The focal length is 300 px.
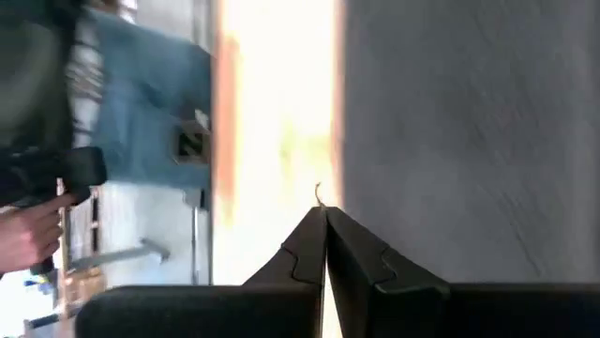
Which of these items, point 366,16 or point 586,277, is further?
point 366,16

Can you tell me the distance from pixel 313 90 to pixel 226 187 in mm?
167

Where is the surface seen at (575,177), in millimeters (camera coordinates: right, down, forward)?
(127, 4, 138)

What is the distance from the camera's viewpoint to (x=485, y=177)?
16.4 cm

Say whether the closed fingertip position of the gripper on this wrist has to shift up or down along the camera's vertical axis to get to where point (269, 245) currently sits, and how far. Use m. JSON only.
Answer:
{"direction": "down", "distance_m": 0.056}

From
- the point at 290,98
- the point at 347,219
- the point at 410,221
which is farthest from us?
the point at 290,98

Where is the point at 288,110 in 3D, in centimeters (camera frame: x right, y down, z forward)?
(-0.9, -5.4, 27.8)

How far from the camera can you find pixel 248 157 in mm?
324

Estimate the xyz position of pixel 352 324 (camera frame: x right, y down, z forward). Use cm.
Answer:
(1.3, 3.7, 7.2)

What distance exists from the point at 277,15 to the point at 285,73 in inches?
2.32

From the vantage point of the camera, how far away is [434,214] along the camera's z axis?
0.606ft

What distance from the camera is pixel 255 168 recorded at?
0.315 m

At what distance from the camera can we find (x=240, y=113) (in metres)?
0.334

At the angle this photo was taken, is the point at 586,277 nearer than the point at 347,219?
No

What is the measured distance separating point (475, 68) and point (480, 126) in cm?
3.2

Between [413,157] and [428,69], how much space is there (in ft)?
0.177

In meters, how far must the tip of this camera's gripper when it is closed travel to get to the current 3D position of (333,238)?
0.023

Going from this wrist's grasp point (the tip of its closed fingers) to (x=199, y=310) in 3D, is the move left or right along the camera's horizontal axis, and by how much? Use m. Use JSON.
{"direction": "left", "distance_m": 0.022}

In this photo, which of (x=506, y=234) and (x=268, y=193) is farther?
(x=268, y=193)

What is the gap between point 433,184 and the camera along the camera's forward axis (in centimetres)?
18.5

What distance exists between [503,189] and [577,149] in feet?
0.113

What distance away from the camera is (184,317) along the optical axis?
0.035 metres

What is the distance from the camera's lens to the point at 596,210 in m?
0.134

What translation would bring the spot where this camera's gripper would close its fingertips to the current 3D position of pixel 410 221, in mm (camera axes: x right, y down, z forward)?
(62, 14, 87)

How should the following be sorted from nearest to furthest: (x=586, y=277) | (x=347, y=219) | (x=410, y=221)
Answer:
(x=347, y=219), (x=586, y=277), (x=410, y=221)

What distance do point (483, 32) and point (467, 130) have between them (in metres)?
0.053

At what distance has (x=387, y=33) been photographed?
0.204m
